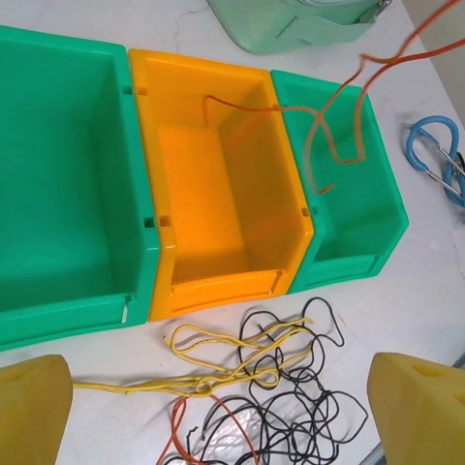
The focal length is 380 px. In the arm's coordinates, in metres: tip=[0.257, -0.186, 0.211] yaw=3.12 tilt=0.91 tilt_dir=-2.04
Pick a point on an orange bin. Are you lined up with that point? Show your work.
Orange bin: pixel (234, 222)
Where the gripper would land if lowered vertically: (77, 372)
Gap right in the picture ≈ 0.121 m
Gap up in the picture ≈ 0.127 m
Picture right, in the arm's axes = (cos(yaw), sin(yaw)) = (cos(3.12), sin(3.12)) = (-1.000, 0.022)
Picture up, in the arm's axes = (-sin(yaw), cos(yaw)) = (-0.022, -1.000)
Move = gap right * picture right + gap up * picture up = 0.121 * (-1.000, 0.022) + 0.127 * (-0.022, -1.000) = (-0.124, -0.124) m
Target = tip + move = (0.257, -0.186) + (-0.124, -0.124) = (0.133, -0.310) m
Length of the move = sqrt((-0.124)^2 + (-0.124)^2) = 0.175 m
Lined up (within 0.02 m)? 0.175 >= 0.02, so no
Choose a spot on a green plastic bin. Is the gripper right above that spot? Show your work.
Green plastic bin: pixel (30, 234)
Where the gripper would land if lowered vertically: (77, 372)
Gap right in the picture ≈ -0.042 m
Gap up in the picture ≈ 0.090 m
Picture right, in the arm's axes = (cos(yaw), sin(yaw)) = (cos(3.12), sin(3.12)) = (-1.000, 0.022)
Picture up, in the arm's axes = (-sin(yaw), cos(yaw)) = (-0.022, -1.000)
Move = gap right * picture right + gap up * picture up = -0.042 * (-1.000, 0.022) + 0.090 * (-0.022, -1.000) = (0.040, -0.091) m
Target = tip + move = (0.257, -0.186) + (0.040, -0.091) = (0.297, -0.277) m
Length of the move = sqrt(0.040^2 + (-0.091)^2) = 0.099 m
Lined up (within 0.02 m)? 0.099 >= 0.02, so no
